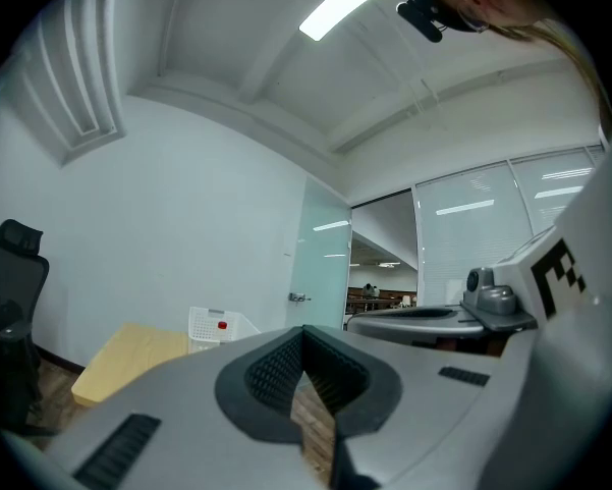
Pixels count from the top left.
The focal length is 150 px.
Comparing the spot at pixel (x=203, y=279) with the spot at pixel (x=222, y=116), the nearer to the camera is the spot at pixel (x=203, y=279).
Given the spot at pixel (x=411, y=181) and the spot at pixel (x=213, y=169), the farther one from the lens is the spot at pixel (x=411, y=181).
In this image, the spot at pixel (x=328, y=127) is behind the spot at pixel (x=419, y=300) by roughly 0.9 m.
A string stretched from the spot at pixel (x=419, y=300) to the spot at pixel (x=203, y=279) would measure 1.9 m.
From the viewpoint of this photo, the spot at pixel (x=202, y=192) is 1.1 m away.
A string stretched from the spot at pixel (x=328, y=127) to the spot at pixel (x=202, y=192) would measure 2.2 m.
